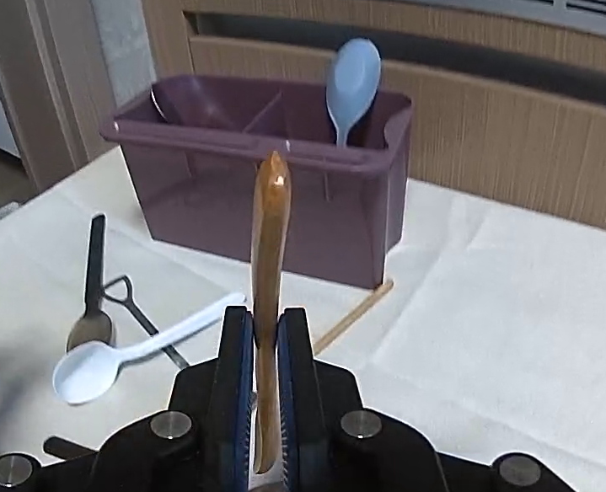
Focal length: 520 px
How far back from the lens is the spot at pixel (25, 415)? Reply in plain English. Approximately 26.0 cm.
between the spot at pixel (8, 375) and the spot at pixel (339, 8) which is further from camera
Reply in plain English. Probably the spot at pixel (339, 8).
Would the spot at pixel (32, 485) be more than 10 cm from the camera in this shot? no
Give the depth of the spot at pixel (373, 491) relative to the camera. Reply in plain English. The spot at pixel (373, 491) sits about 7.1 cm away.
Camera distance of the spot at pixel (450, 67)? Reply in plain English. That's 36.0 cm.
